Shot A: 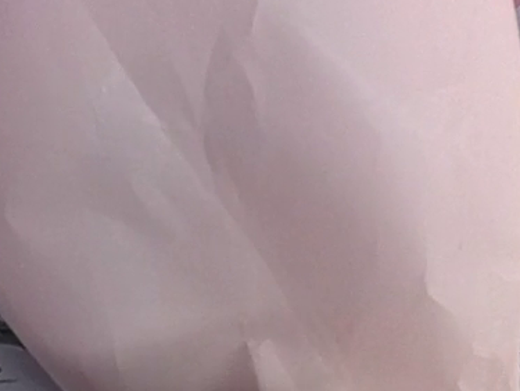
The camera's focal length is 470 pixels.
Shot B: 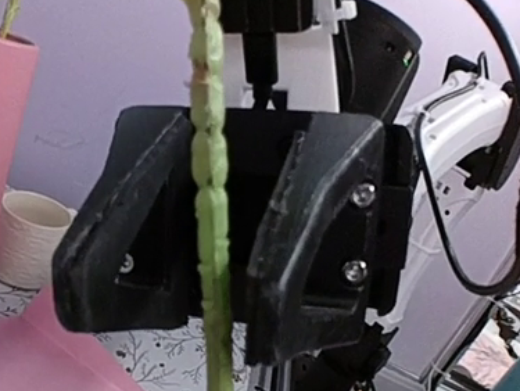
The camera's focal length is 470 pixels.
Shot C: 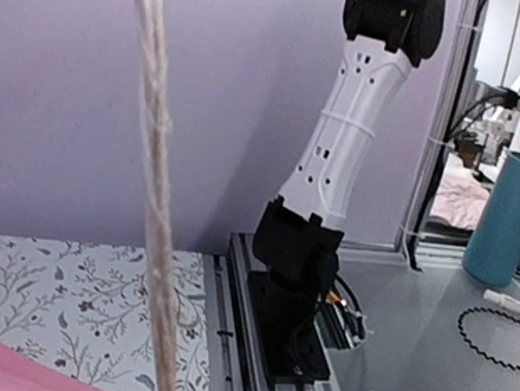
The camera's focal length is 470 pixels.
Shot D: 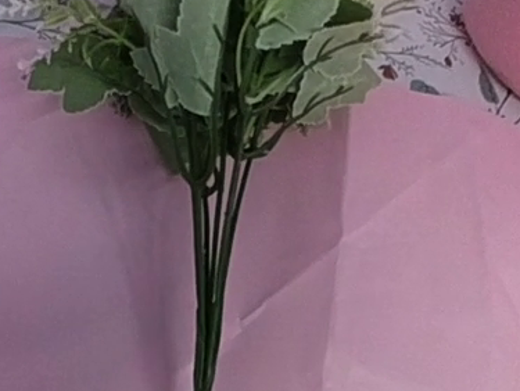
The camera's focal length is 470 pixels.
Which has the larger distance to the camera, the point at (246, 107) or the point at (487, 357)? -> The point at (487, 357).
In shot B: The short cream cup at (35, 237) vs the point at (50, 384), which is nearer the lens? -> The point at (50, 384).
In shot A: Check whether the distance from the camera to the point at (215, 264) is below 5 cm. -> No.
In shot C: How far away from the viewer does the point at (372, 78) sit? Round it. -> About 44 cm.
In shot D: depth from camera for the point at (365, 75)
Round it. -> About 20 cm.
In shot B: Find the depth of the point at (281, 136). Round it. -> About 14 cm.
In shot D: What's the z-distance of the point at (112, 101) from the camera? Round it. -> About 21 cm.
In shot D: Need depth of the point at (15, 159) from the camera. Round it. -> About 19 cm.
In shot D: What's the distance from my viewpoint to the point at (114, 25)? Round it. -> About 16 cm.
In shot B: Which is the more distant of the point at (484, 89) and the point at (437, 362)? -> The point at (437, 362).
